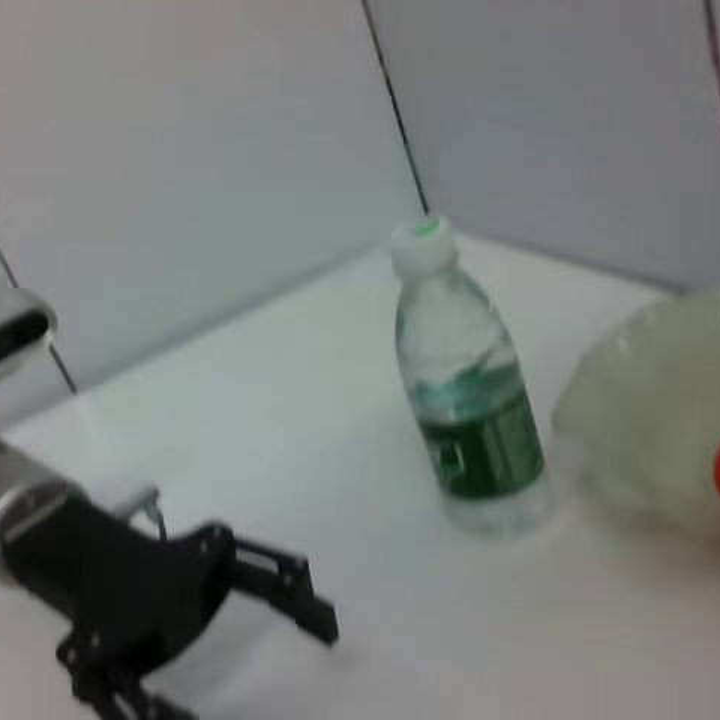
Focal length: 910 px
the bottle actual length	17.7 cm
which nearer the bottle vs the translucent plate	the bottle
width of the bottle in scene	5.6 cm
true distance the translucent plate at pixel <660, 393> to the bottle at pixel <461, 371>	15.0 cm
